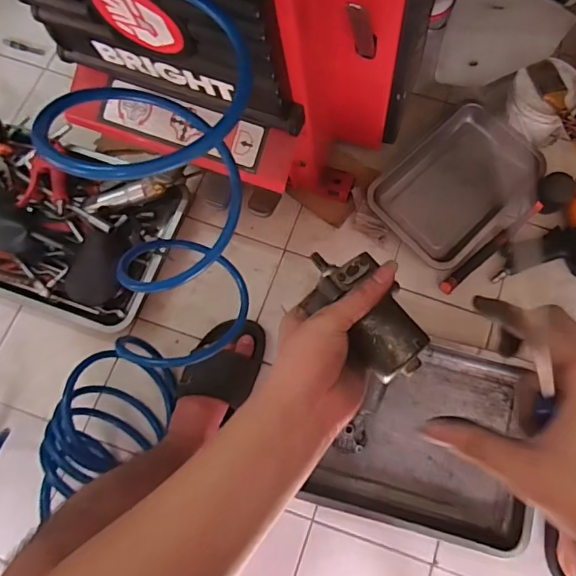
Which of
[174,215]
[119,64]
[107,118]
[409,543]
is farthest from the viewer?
[174,215]

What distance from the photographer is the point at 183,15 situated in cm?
49.0

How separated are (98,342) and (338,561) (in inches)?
21.58

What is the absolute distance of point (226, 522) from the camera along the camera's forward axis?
311 mm

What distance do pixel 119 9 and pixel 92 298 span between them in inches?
20.02

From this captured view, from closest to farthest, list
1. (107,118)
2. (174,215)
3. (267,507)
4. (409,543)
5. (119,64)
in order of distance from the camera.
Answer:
(267,507), (119,64), (107,118), (409,543), (174,215)

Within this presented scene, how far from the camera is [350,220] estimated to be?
90.6 cm

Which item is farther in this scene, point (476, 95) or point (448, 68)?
point (476, 95)

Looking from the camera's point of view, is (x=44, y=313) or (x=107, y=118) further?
(x=44, y=313)

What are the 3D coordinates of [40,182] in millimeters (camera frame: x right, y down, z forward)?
(-426, -192, 910)

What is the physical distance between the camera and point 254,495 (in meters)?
0.32

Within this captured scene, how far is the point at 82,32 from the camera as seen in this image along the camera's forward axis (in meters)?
0.62

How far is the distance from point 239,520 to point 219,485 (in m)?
0.02

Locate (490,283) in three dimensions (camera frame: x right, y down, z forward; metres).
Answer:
(0.376, -0.010, 0.854)

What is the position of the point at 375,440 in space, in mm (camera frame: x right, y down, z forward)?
(157, 256, 851)

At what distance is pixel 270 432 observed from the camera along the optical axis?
1.053 ft

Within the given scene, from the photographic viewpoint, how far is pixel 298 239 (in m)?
0.93

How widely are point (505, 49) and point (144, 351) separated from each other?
0.74m

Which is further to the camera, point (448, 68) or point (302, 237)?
point (302, 237)

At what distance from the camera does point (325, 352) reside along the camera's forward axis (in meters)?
0.33

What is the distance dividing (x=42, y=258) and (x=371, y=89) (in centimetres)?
64.6

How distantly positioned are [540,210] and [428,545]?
0.61 m

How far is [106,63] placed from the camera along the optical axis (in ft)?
2.21
